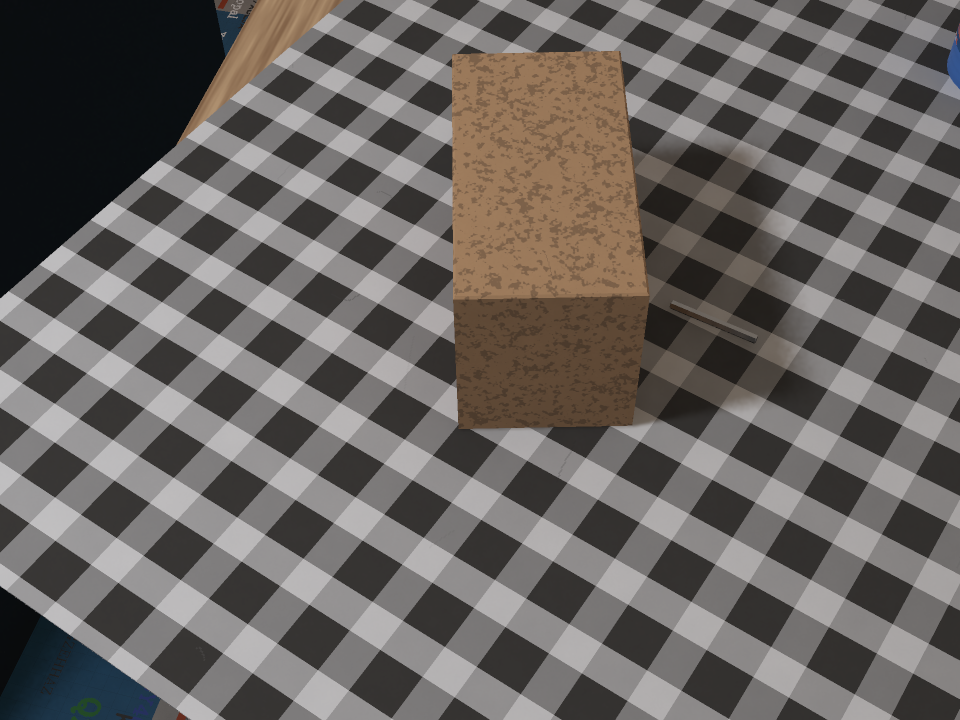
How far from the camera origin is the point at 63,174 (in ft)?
3.853

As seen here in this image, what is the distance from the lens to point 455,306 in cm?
44.4

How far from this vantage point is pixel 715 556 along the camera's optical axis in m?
0.467

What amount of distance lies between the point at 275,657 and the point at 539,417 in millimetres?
126

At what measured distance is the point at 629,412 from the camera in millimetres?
492

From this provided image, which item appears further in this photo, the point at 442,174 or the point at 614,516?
the point at 442,174

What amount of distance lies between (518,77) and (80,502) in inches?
8.67

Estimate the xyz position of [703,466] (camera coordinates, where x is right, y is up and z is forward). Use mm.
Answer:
(80, -38, 489)

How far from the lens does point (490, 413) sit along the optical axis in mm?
492

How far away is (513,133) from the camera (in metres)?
0.487

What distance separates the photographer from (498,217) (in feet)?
1.515

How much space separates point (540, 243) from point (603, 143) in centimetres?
5.3

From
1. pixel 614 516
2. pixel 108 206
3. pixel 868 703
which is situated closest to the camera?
pixel 868 703

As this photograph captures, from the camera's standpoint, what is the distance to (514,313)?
1.466 ft

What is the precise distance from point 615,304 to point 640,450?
0.072 m

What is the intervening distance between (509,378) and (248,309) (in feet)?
0.396

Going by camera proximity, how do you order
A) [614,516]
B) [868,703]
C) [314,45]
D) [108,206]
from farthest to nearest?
1. [314,45]
2. [108,206]
3. [614,516]
4. [868,703]

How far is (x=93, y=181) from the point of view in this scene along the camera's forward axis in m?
1.231

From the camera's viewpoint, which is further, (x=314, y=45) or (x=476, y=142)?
(x=314, y=45)

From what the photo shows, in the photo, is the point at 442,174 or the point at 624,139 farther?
the point at 442,174

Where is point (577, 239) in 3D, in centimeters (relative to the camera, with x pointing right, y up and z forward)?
(3.2, 4.0, 45.5)

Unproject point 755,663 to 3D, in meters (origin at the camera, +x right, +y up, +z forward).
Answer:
(0.089, -0.098, 0.443)

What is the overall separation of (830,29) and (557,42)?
0.417 ft
